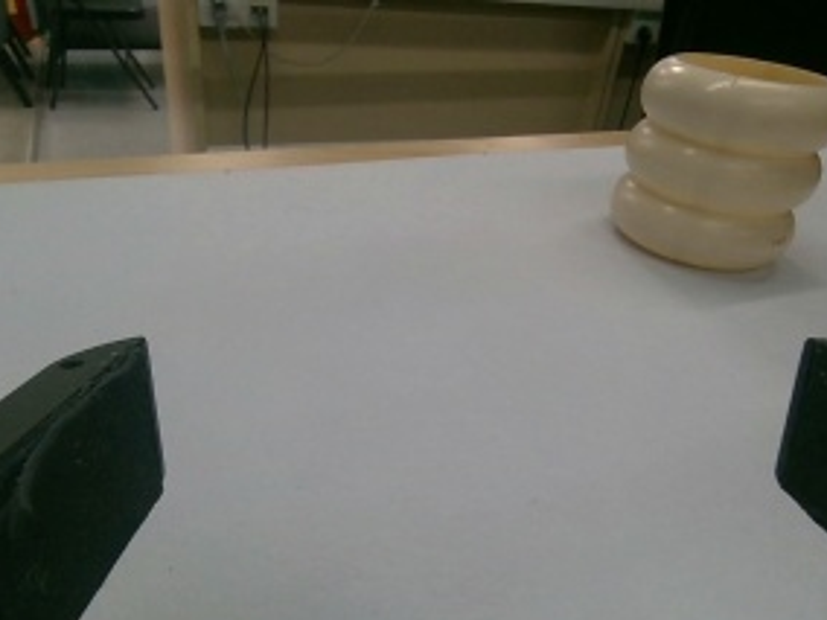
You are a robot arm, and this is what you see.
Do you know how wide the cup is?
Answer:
0.099 metres.
